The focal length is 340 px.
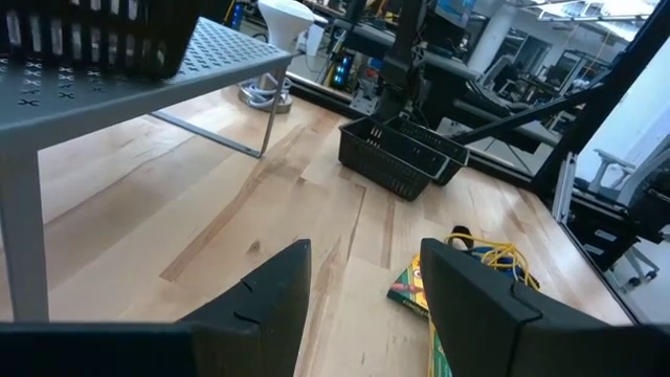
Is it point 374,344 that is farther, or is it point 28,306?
point 374,344

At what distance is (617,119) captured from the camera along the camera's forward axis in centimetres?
278.4

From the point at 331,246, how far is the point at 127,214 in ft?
0.613

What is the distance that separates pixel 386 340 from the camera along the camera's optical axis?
268 millimetres

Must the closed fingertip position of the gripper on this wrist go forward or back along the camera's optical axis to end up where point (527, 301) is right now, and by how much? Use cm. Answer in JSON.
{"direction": "back", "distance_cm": 4.3}

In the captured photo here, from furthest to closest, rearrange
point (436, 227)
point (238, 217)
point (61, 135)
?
point (436, 227) > point (238, 217) > point (61, 135)

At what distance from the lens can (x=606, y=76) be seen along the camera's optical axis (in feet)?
2.068

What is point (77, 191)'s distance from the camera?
11.54 inches

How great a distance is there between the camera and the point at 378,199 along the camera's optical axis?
46.6 cm

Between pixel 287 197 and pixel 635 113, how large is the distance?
3.445 m

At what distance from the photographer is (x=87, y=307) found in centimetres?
21.2

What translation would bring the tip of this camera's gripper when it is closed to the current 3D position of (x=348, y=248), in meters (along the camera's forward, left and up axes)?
(0.243, -0.001, -0.039)

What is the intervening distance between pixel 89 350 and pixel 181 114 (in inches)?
19.79

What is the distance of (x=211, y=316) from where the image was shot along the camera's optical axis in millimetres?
59

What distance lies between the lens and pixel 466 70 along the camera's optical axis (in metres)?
1.077

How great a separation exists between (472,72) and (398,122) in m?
0.554

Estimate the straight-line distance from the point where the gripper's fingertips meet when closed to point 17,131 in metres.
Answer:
0.131

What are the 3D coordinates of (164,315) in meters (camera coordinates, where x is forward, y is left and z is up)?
(0.226, 0.116, -0.083)

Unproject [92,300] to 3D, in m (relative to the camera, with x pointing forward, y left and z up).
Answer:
(0.217, 0.158, -0.069)

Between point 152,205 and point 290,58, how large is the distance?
0.776ft

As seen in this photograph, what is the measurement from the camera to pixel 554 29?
3155 mm

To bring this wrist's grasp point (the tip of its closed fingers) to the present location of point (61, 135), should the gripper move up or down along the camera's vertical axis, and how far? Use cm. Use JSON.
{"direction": "up", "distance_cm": 4.2}

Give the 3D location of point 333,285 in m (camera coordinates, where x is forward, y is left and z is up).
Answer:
(0.300, 0.004, -0.082)

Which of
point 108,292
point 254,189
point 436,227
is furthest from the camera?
point 436,227

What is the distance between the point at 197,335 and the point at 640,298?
3.398 m

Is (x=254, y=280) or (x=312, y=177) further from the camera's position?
(x=312, y=177)

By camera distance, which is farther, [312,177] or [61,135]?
[312,177]
